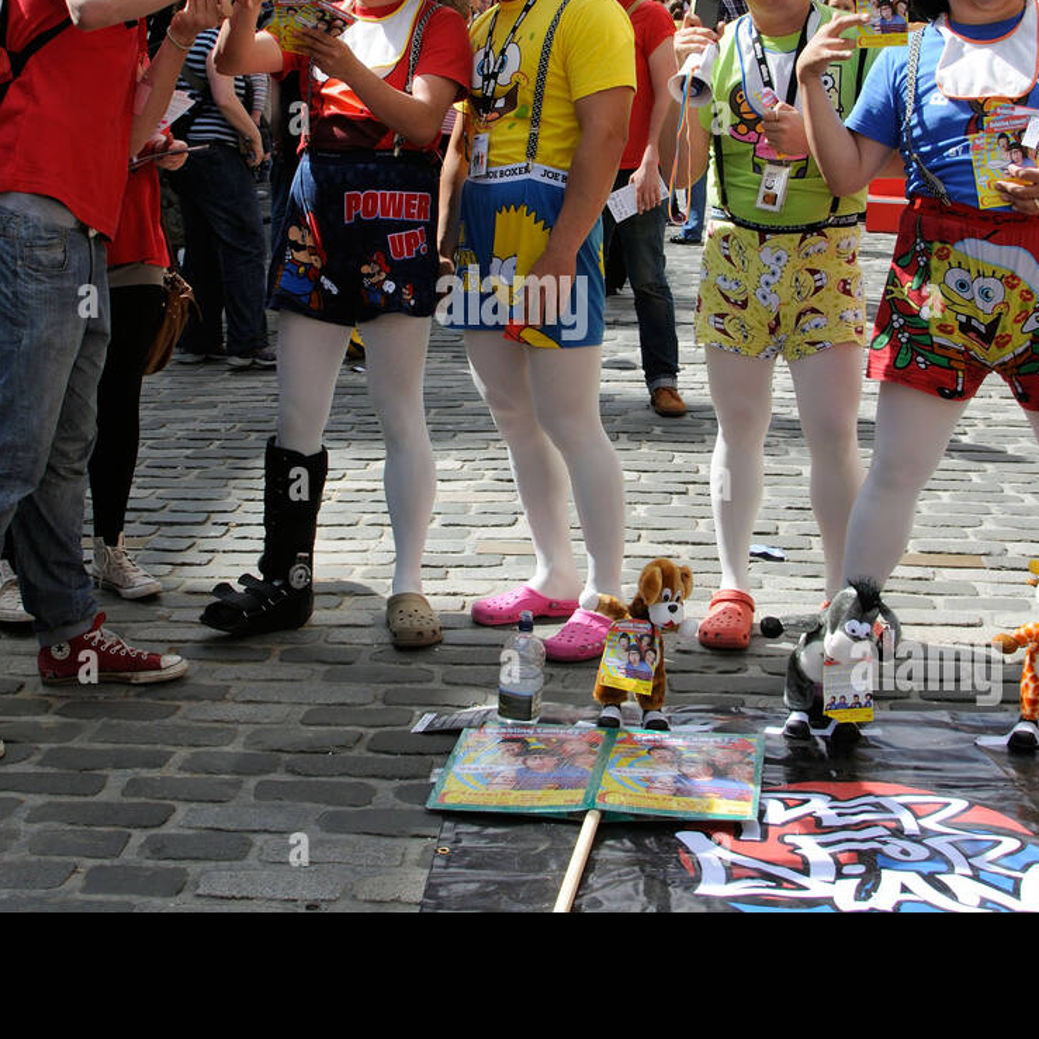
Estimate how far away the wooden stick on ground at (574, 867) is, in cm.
334.6
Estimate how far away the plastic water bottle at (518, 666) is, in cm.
403.5
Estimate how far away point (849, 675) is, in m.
3.986
